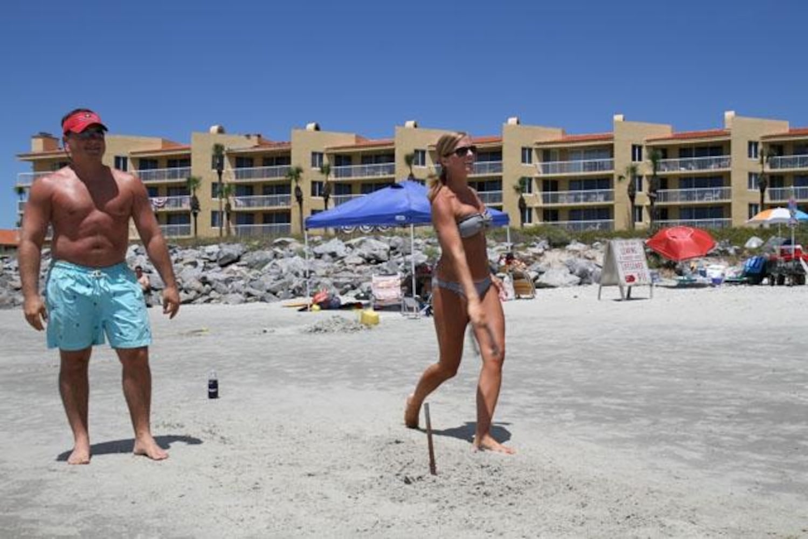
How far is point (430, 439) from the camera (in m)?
4.34
